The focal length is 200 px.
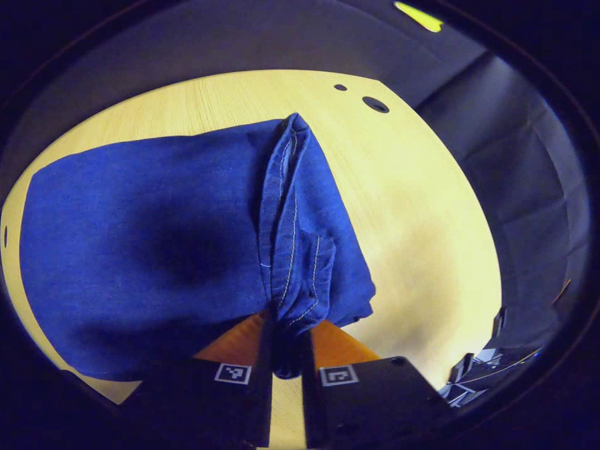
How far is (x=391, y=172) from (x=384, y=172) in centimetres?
1.4

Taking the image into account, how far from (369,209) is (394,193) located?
0.057m

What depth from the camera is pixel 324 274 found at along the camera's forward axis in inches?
6.32

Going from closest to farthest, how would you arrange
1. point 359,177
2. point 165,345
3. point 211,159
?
point 165,345
point 211,159
point 359,177

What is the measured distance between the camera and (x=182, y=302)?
0.411ft

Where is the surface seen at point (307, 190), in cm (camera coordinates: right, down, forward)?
(0.7, -3.6, 18.0)

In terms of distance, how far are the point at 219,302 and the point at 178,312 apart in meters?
0.036

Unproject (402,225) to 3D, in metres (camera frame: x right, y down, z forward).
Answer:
(0.135, 0.000, 0.239)

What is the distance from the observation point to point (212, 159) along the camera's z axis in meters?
0.167

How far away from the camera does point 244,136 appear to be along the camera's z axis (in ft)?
0.613

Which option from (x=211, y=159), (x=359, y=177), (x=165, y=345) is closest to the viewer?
(x=165, y=345)

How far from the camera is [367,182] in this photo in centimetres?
24.5

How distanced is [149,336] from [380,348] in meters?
0.249

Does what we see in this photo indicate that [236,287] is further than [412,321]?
No

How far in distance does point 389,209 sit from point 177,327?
273mm

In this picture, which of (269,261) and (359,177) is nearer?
(269,261)

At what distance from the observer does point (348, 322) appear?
172mm

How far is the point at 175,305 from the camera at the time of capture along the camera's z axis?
0.122m

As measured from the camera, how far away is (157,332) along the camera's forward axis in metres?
0.110

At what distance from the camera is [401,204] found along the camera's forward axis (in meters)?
0.249

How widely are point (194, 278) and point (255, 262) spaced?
5.2cm

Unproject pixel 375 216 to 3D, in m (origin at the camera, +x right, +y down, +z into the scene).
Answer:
(0.092, -0.012, 0.232)
